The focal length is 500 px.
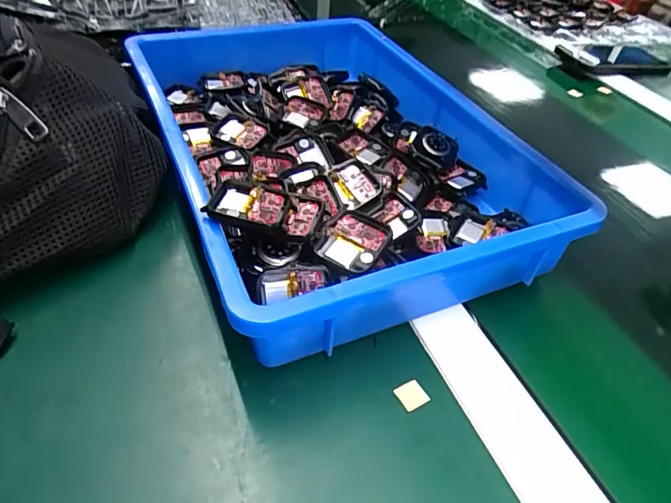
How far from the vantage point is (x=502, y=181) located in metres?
0.398

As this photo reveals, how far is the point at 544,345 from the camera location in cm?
34.2

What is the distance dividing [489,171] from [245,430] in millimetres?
282

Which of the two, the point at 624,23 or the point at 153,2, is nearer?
the point at 153,2

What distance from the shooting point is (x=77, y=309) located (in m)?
0.318

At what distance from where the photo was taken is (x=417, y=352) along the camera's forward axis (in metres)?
0.307

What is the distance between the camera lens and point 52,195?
315mm

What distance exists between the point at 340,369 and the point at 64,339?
16.2 cm

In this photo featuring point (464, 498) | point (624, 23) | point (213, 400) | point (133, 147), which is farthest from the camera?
point (624, 23)

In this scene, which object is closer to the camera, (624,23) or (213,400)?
(213,400)

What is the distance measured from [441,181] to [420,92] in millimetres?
121

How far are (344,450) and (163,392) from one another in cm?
10.4

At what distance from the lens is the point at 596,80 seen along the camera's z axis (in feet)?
2.217

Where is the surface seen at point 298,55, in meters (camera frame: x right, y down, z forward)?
(-0.037, -0.205, 0.526)

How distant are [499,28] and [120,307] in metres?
0.758

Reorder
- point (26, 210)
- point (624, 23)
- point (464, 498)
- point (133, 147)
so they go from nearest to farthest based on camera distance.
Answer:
point (464, 498), point (26, 210), point (133, 147), point (624, 23)

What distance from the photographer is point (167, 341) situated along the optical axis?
305 mm

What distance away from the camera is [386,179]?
0.365 metres

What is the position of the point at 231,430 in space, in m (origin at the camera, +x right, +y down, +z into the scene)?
(-0.054, 0.093, 0.264)

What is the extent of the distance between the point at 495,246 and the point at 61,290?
0.266 meters

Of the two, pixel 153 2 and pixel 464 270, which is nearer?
pixel 464 270

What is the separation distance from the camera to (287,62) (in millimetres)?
520

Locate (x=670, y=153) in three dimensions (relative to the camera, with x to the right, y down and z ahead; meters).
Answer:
(0.675, -0.197, 0.975)
